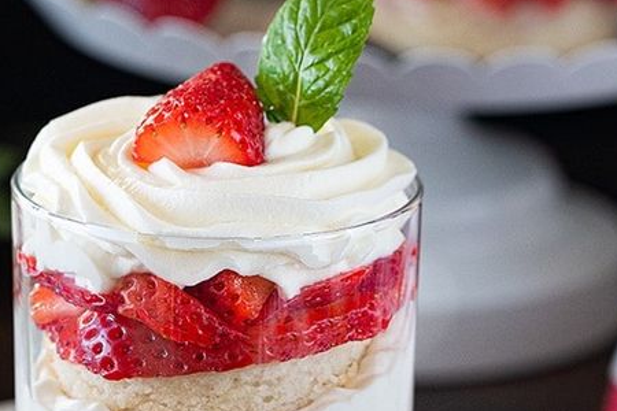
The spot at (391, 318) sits 712mm from the camera.
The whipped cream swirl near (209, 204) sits 684mm from the camera.
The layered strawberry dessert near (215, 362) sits 685mm from the camera.
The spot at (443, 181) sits 1021mm from the camera.
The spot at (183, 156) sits 696mm from the camera.
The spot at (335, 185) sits 699mm from the camera.
